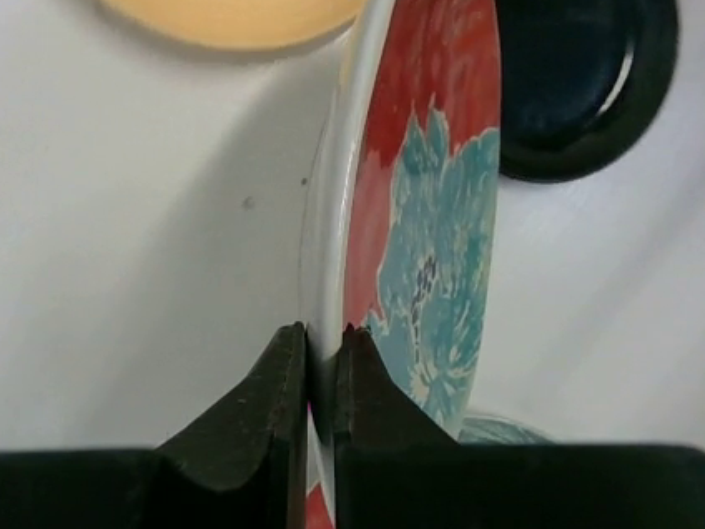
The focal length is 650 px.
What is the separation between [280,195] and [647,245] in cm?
22.2

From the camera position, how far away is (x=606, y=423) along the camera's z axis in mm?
407

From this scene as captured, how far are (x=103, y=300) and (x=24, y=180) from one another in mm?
70

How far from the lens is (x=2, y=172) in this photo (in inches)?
12.54

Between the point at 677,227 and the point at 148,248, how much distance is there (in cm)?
30.7

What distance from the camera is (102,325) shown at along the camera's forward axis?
0.340 m

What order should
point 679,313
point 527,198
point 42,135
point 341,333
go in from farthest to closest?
point 679,313
point 527,198
point 42,135
point 341,333

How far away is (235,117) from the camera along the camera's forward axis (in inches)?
13.15

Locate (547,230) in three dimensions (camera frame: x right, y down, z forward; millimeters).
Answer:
(113, -20, 376)

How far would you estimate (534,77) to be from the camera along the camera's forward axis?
351mm

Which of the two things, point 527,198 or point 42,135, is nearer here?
point 42,135

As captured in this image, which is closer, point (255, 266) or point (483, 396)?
point (255, 266)

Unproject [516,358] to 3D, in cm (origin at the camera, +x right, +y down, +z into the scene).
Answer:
(9.8, 5.6, 38.7)

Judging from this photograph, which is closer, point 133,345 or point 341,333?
point 341,333

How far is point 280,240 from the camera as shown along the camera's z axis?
35.0 centimetres

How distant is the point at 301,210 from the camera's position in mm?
349

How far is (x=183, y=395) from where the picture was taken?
354 millimetres

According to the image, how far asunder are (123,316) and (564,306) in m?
0.250

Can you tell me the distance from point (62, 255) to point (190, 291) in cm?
6.6

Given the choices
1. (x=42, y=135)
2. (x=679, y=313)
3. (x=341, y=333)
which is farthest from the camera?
(x=679, y=313)

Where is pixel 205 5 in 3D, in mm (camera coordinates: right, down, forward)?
(-70, -124, 311)

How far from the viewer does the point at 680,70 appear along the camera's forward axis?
37.2 centimetres

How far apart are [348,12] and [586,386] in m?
0.260
